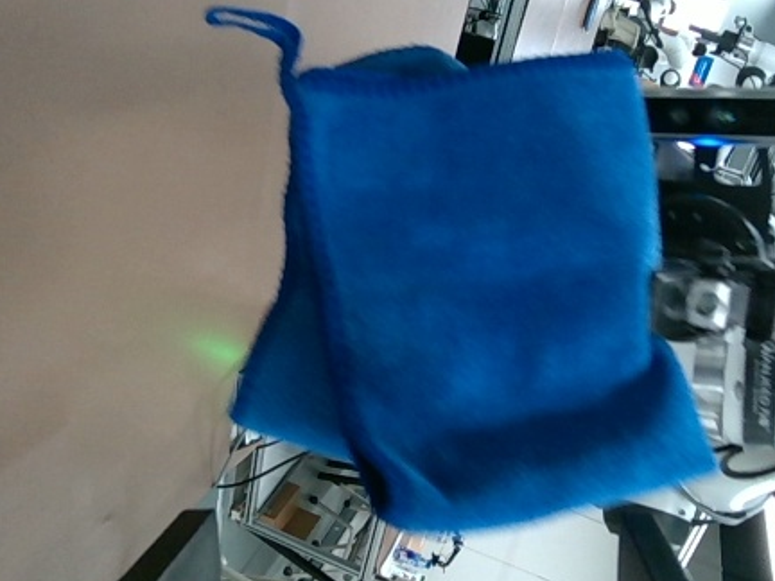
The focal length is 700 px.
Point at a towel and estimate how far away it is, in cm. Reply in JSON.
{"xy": [454, 343], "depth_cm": 14.9}
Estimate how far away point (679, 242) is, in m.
0.302
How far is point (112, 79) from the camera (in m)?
0.589
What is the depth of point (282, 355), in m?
0.151
